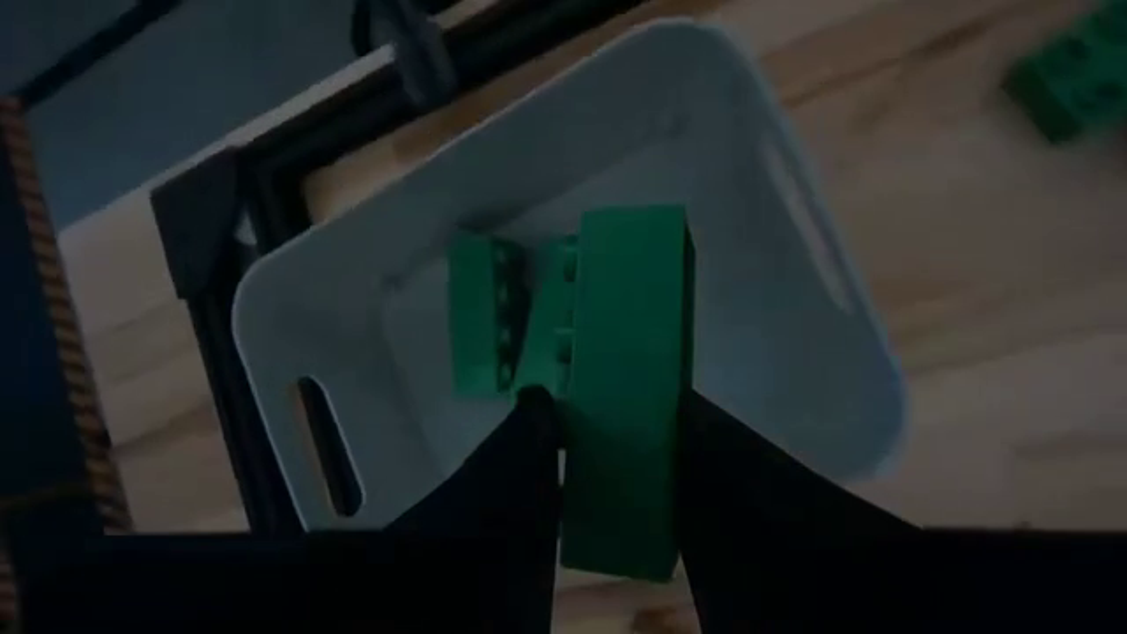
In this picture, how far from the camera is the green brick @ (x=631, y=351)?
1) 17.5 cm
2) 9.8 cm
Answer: 2
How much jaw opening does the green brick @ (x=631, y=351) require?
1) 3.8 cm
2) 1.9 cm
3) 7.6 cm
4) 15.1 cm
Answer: 2
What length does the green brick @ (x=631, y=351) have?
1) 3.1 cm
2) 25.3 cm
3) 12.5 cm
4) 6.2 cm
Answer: 4
